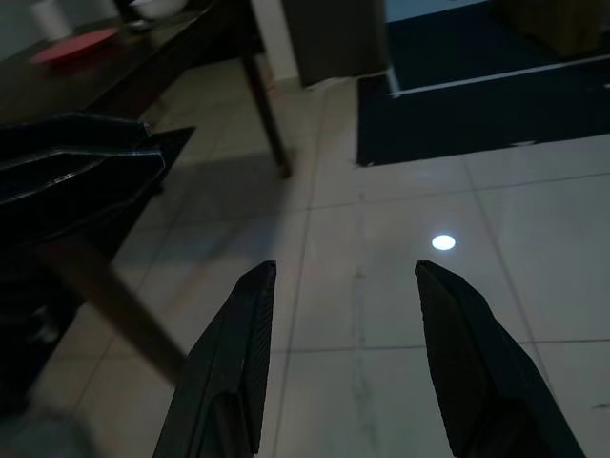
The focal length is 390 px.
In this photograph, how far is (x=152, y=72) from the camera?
0.690 m

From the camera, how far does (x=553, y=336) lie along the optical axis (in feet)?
2.781

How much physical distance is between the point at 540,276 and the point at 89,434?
115.2cm

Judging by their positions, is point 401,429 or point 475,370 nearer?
point 475,370

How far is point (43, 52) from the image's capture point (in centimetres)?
92.7

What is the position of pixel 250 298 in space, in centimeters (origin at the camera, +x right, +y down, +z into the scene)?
(-1.3, 1.7, 9.0)

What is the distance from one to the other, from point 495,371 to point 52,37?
4.698 ft

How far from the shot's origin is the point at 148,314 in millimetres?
640

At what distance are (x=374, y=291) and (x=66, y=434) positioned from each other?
0.802 meters

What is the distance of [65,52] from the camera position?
87.5cm

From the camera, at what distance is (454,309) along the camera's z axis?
0.082m

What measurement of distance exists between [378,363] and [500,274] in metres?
0.394

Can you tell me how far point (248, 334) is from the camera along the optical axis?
0.078 m

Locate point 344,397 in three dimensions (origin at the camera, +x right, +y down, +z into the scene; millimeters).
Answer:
(89, 380, 856)

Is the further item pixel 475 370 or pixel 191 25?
pixel 191 25

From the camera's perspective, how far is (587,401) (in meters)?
0.747

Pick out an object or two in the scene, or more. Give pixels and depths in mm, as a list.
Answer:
- red plate [75,45]: 915 mm

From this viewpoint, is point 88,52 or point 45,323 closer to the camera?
point 88,52
